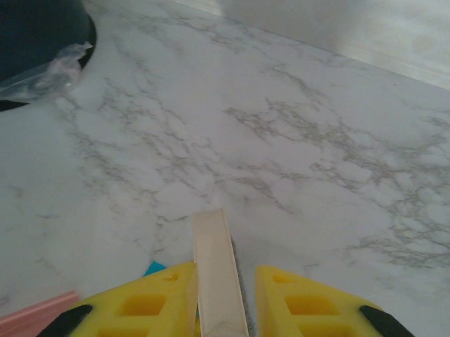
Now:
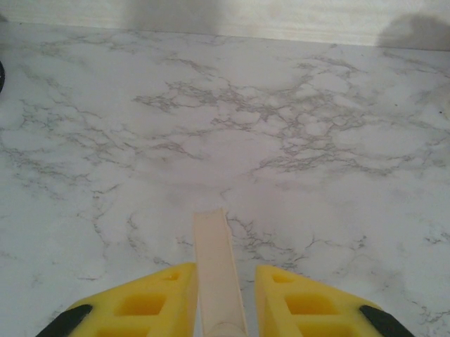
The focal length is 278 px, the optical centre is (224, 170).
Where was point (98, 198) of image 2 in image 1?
[161, 226]
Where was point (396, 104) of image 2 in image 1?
out of view
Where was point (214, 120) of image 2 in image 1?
[315, 165]
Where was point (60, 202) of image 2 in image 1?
[119, 218]
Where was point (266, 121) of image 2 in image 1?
[377, 185]
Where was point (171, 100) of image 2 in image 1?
[269, 124]
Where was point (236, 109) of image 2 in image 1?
[343, 158]
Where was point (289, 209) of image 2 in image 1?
hidden
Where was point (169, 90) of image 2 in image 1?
[269, 110]
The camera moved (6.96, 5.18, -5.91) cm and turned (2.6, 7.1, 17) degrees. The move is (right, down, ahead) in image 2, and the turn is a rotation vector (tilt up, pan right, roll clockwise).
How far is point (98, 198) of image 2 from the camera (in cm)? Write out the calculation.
Match in image 1: (161, 226)
Lens distortion: small
With the camera's turn undone = (161, 226) rotated by (-2.6, -7.1, -17) degrees = (145, 263)
Disparity in y = 263 − 198 = 65 px
Pixels from centre = 263 − 170 = 93 px
Depth = (focal length × move down − pixels from centre × move ahead) ÷ disparity = (278 × 5.18 − 93 × (-5.91)) ÷ 65 = (1440.04 − (-549.63)) ÷ 65 = 1989.67 ÷ 65 = 30.6 cm
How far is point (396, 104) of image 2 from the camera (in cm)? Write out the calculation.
Match in image 1: out of view, so can't triangulate
Depth ≈ 39.4 cm
